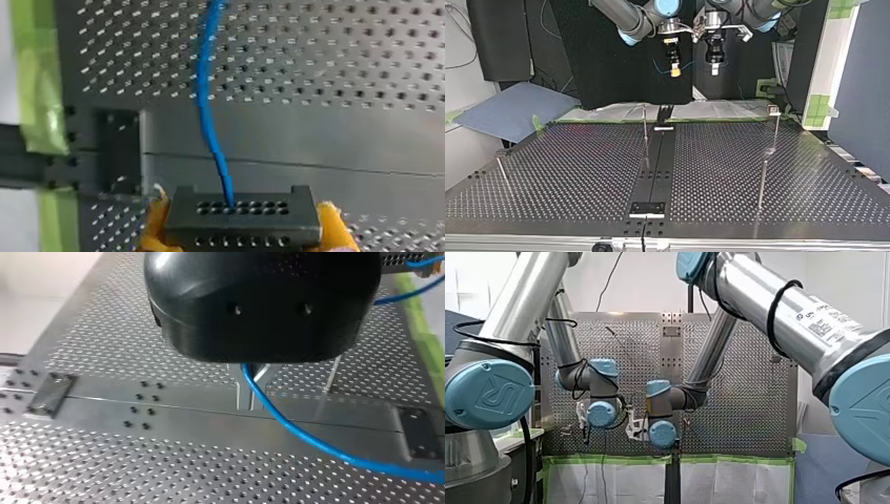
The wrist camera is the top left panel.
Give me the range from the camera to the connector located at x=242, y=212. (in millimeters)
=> Approx. 132 millimeters.
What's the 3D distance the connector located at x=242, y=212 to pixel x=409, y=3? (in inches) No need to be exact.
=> Approx. 14 inches.
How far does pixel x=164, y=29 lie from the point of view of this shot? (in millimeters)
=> Approx. 455 millimeters.
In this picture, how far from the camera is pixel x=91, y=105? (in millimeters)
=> Approx. 489 millimeters.
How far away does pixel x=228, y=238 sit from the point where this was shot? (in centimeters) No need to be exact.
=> Approx. 13 centimeters.
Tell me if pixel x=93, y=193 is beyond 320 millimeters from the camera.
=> Yes.
